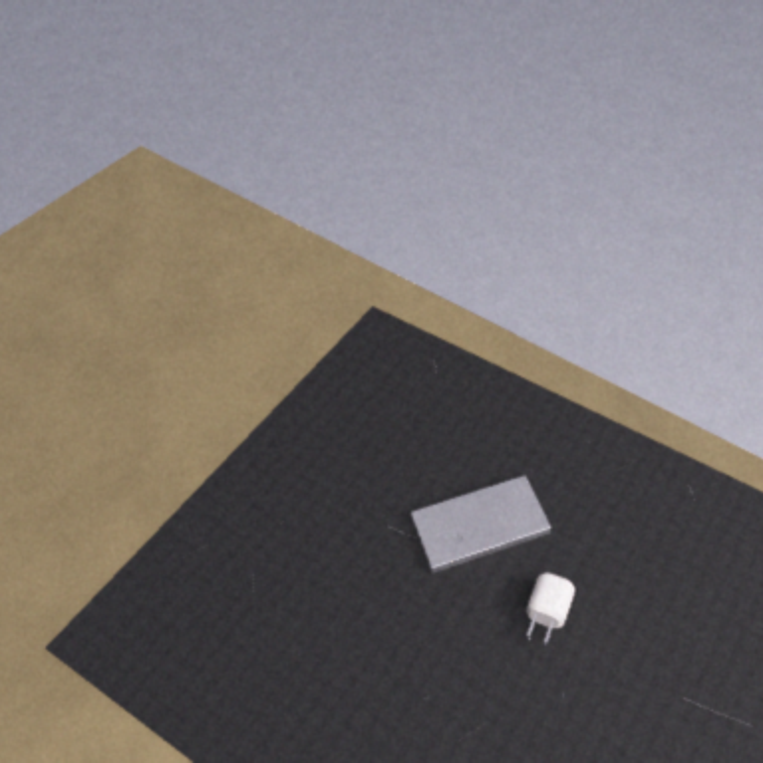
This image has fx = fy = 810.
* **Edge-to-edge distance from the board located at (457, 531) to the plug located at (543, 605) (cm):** 4 centimeters
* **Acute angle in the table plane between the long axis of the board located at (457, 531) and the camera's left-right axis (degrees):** 17 degrees
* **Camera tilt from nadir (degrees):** 39 degrees
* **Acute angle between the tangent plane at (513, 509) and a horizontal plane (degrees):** 0 degrees
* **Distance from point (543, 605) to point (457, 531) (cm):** 9 centimeters
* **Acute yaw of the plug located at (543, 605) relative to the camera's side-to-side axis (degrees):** 64 degrees
